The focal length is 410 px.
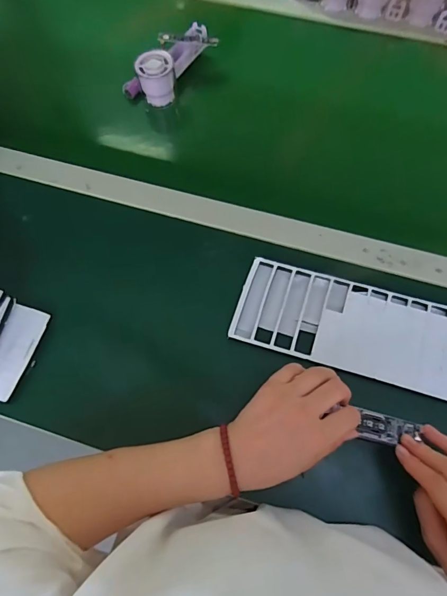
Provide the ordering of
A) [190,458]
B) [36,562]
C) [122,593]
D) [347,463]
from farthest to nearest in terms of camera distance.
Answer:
[347,463], [190,458], [36,562], [122,593]

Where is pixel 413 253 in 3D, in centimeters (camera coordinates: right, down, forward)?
(23.9, -5.5, 50.8)

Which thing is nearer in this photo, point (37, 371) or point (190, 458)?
point (190, 458)

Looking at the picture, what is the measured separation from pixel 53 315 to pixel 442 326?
45.6cm

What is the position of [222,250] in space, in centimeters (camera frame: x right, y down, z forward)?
(-0.2, -6.1, 51.8)

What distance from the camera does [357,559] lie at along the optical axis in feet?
1.036

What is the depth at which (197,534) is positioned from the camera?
329 millimetres

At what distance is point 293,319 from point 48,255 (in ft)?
1.053

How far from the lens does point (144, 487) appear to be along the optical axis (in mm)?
365

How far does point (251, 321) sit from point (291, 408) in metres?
0.139

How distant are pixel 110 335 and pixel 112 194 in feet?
0.703

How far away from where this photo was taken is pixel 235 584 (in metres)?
0.261

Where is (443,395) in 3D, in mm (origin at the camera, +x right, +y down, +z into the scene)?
(238, 105, 440)

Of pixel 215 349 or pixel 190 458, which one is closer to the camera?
pixel 190 458

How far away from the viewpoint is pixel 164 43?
2.038 feet

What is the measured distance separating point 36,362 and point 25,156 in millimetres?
307

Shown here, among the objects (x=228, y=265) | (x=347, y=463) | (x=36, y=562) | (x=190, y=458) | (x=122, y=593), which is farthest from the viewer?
(x=228, y=265)

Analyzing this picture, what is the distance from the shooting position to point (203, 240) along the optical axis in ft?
1.719

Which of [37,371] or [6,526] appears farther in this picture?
[37,371]

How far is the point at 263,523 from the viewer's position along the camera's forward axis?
13.60 inches

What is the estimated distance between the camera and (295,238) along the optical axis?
0.526 meters

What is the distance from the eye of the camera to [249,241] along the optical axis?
525 millimetres

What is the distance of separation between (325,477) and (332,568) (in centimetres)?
12.5
